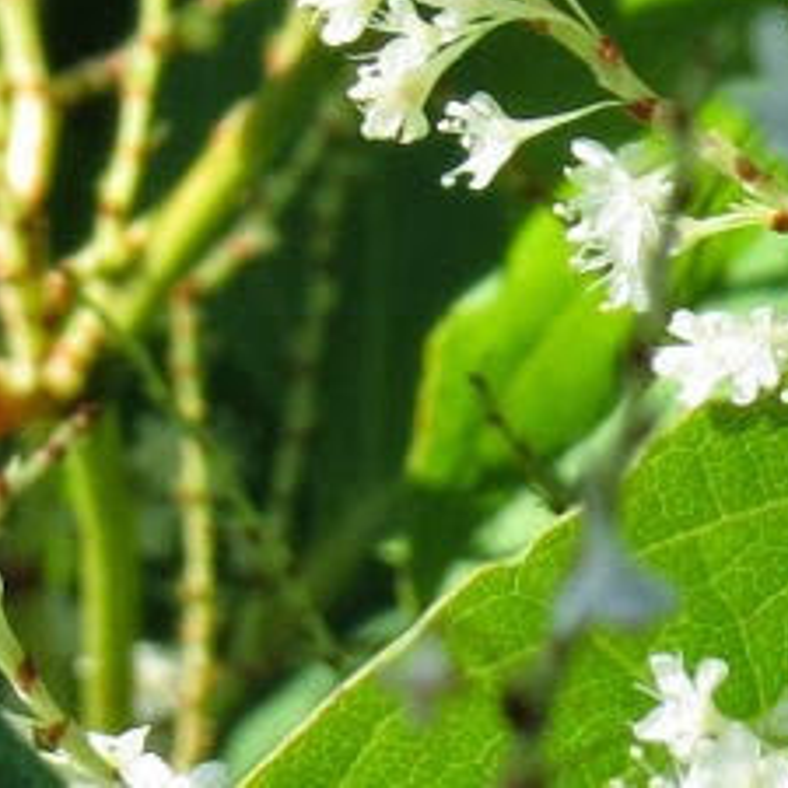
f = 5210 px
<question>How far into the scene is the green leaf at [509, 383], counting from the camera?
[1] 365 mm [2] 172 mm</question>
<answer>[2] 172 mm</answer>
